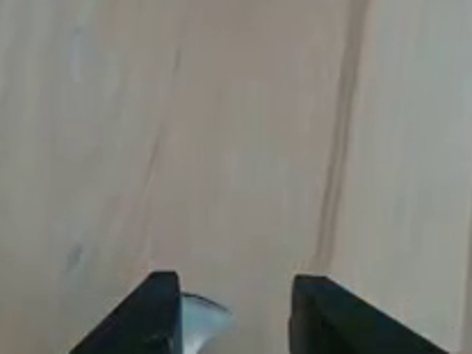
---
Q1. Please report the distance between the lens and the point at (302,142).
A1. 7.9 inches

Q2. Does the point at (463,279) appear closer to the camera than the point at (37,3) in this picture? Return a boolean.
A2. false

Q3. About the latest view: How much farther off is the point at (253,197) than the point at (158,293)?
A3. 3.7 inches

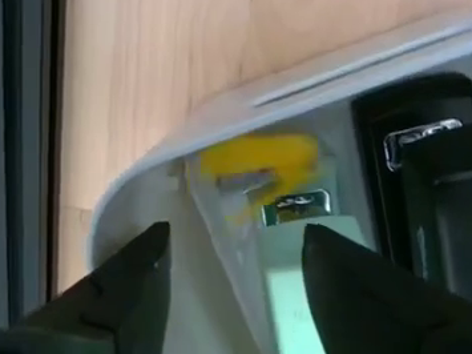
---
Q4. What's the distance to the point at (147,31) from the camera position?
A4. 5.5 inches

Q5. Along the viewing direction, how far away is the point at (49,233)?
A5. 6.4 inches

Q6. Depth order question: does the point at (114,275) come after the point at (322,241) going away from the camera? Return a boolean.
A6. false

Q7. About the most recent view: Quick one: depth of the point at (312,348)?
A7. 4.4 inches

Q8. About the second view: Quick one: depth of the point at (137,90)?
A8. 5.8 inches

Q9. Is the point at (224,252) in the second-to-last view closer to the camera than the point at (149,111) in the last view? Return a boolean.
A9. false

